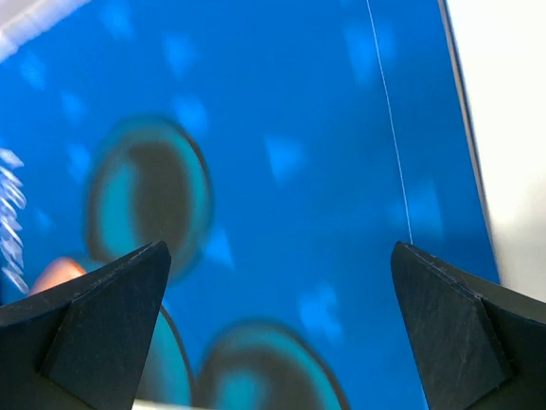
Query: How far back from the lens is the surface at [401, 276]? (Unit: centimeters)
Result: 13.6 centimeters
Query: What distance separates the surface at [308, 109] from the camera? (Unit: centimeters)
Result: 26.0 centimeters
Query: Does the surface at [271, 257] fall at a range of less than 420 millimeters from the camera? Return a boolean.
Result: true
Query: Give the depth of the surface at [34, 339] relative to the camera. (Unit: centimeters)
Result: 7.1 centimeters
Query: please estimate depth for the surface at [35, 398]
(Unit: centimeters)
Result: 7.3 centimeters
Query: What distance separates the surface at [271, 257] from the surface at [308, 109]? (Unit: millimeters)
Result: 109 millimeters
